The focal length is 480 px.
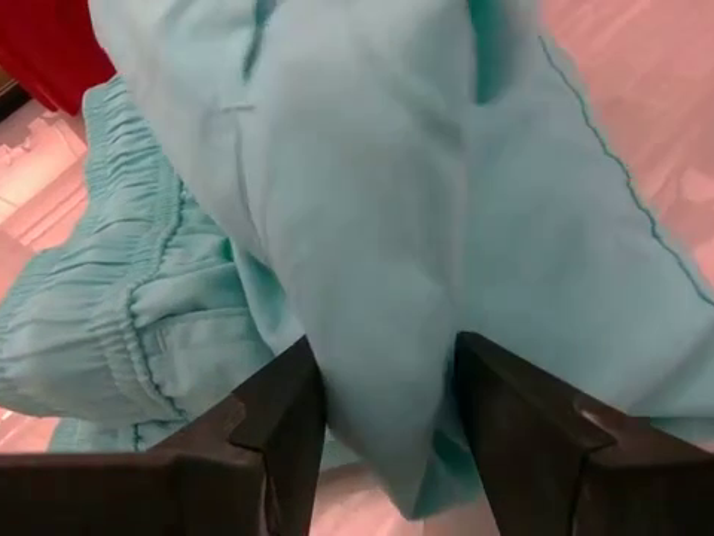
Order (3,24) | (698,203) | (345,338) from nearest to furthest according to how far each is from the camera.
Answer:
(345,338) → (698,203) → (3,24)

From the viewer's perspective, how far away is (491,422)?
3.31 inches

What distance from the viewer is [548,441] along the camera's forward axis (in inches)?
2.60

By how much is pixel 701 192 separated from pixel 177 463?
191 mm

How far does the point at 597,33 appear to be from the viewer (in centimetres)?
22.9

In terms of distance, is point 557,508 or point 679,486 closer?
point 679,486

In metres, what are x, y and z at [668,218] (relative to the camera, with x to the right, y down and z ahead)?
(0.107, -0.017, 0.166)

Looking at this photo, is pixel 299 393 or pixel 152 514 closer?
pixel 152 514

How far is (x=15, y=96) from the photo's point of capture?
17.60 inches

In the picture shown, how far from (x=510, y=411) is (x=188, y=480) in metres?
0.06

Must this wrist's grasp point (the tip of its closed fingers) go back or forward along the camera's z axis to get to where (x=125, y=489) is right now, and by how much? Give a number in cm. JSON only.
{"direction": "back", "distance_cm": 7.5}

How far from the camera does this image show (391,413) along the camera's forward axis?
0.311ft

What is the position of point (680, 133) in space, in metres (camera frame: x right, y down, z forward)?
(0.121, -0.051, 0.183)

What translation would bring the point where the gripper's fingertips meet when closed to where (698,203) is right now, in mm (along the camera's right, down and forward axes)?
(109, -42, 56)

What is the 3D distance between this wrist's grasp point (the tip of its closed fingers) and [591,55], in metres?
0.19

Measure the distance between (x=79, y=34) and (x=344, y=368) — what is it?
1.154 feet

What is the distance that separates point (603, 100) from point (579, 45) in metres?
0.04

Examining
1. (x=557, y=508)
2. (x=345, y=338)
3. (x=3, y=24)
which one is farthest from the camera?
(x=3, y=24)

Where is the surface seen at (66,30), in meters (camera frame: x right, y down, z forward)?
(-0.200, -0.163, 0.324)

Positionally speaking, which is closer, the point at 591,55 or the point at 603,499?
the point at 603,499

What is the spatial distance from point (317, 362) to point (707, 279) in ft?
0.42

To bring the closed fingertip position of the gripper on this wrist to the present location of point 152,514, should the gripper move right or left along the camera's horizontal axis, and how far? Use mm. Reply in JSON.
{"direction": "left", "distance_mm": 23}

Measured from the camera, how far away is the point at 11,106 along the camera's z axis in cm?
44.9

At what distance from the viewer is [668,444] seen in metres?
0.06

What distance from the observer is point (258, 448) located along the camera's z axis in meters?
0.06

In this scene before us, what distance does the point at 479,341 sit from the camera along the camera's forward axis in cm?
10.0
